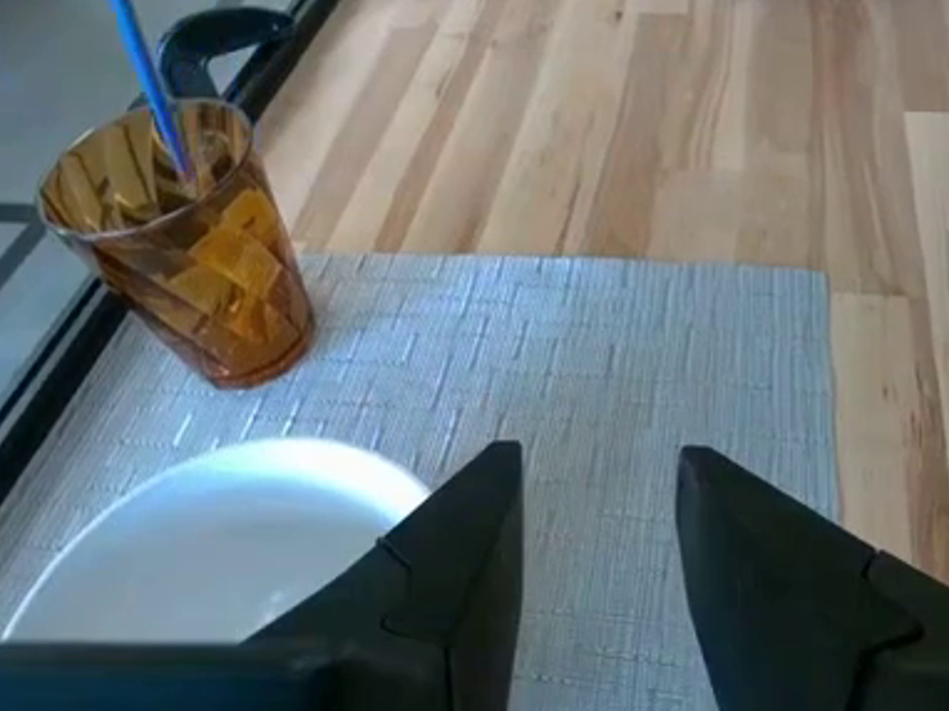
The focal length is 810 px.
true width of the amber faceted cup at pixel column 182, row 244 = 3 inches
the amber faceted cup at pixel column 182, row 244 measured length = 5 inches
